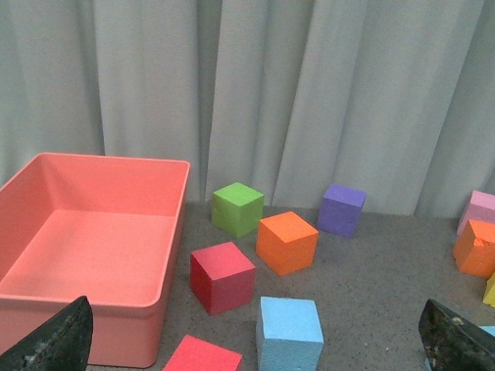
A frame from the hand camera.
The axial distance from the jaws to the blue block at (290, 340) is 20.5 cm.
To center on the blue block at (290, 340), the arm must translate right.
